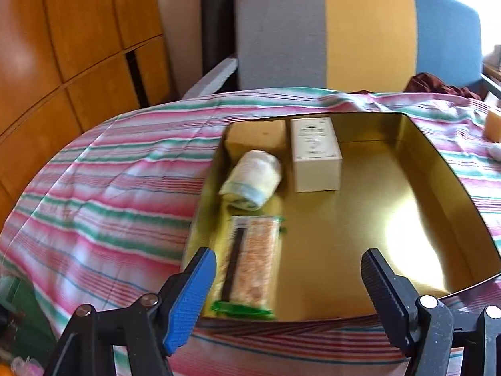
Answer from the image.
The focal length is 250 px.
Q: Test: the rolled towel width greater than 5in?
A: Nope.
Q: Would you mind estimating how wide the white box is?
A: 2.2in.
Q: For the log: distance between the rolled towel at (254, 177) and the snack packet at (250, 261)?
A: 3.8in.
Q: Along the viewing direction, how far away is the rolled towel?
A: 10.6in.
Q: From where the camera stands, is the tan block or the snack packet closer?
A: The snack packet.
